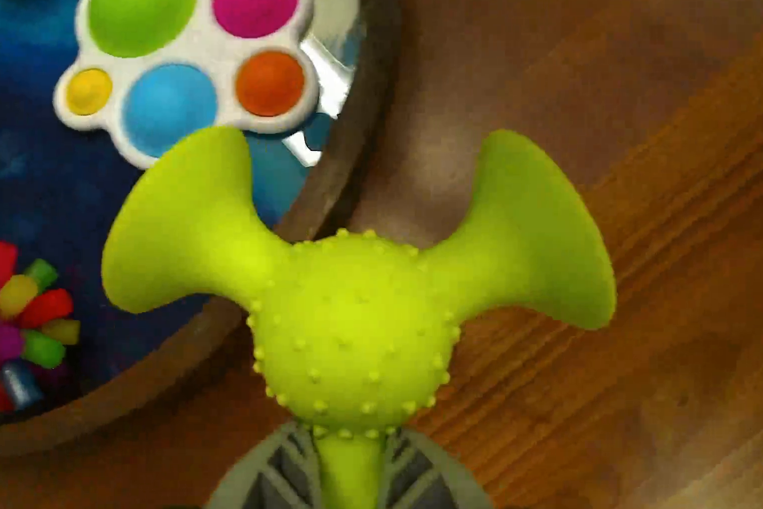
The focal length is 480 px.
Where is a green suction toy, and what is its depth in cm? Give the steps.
Location: (355, 318)
Edges: (264, 378), (552, 161)
Apparent size = √((552 - 264)² + (378 - 161)²) = 361 px
Actual size ≈ 7.5 cm
Distance from the camera = focal length × actual size / apparent size = 480 × 7.5 / 361 = 10.0 cm
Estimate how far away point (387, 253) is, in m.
0.104
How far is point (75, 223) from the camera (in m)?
0.231
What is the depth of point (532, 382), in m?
0.228
